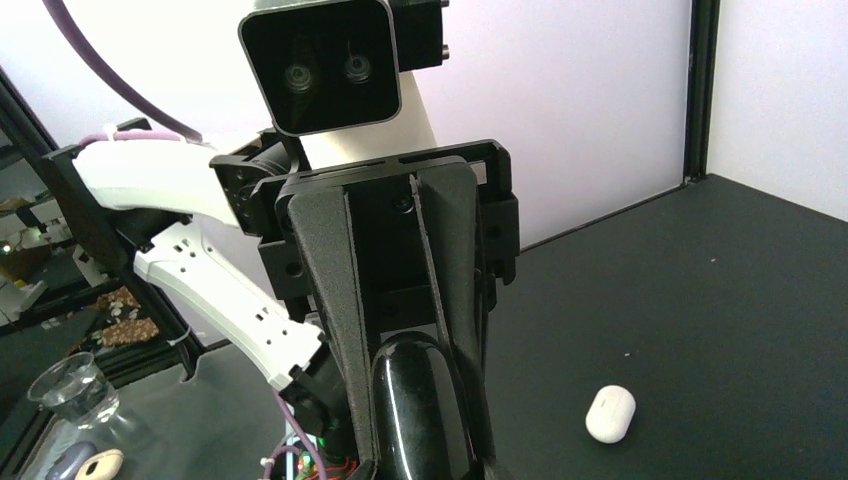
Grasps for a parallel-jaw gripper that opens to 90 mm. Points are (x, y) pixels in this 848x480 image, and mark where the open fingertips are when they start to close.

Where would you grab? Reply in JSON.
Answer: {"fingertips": [[583, 407], [641, 429]]}

